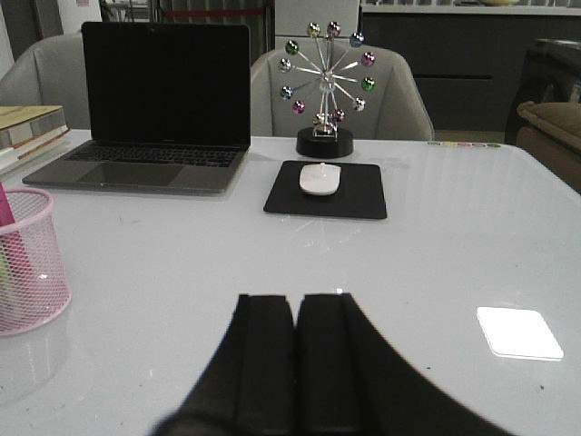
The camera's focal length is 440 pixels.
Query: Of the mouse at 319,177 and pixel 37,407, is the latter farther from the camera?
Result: No
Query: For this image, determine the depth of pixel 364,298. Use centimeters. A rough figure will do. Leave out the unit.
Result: 42
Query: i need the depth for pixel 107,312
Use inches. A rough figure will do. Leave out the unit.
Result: 16
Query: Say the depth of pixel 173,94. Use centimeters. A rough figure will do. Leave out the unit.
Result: 80
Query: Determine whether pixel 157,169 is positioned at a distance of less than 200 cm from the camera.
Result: Yes
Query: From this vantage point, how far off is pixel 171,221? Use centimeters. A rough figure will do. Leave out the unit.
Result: 58
